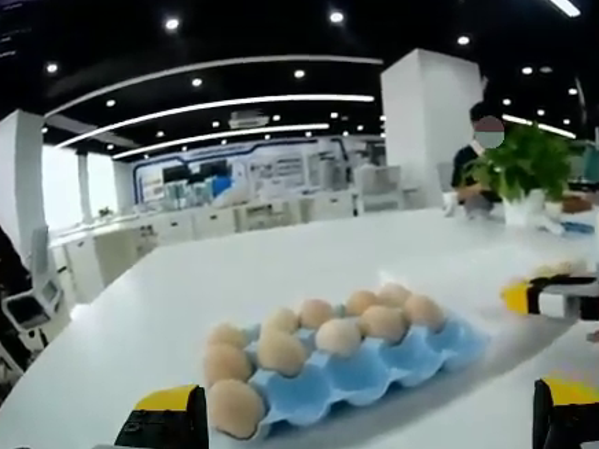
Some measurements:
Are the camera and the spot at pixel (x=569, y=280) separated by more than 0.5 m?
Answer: no
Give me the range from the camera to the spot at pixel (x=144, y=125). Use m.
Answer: 5.63 m
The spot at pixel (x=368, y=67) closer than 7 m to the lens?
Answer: yes
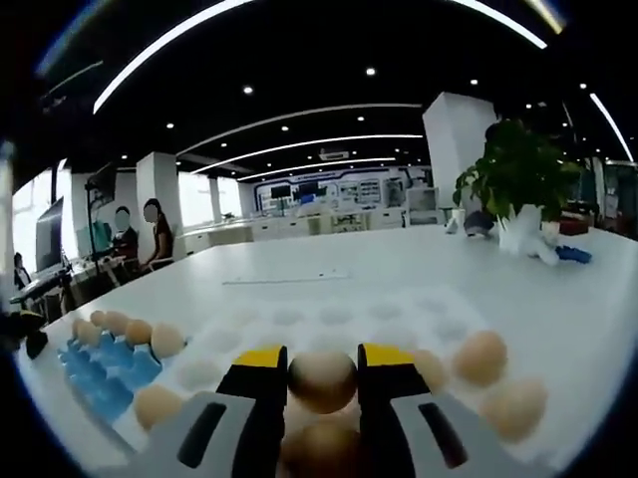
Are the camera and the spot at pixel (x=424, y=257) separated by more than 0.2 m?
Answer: yes
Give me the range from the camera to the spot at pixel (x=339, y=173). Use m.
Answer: 5.87 m
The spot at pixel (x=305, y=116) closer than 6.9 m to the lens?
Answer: yes
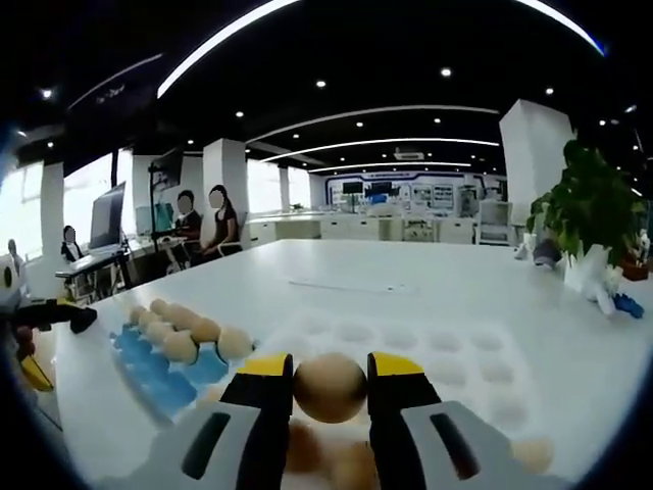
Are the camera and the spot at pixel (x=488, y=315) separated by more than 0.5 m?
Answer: no
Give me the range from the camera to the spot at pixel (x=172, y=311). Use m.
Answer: 0.25 m
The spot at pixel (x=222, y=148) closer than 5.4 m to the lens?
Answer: yes
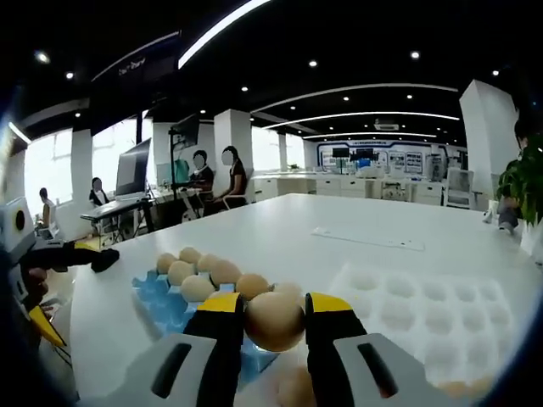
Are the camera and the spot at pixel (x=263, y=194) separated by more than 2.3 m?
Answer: yes
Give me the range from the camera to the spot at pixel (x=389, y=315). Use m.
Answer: 0.13 m
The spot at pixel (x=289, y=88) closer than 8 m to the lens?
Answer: yes
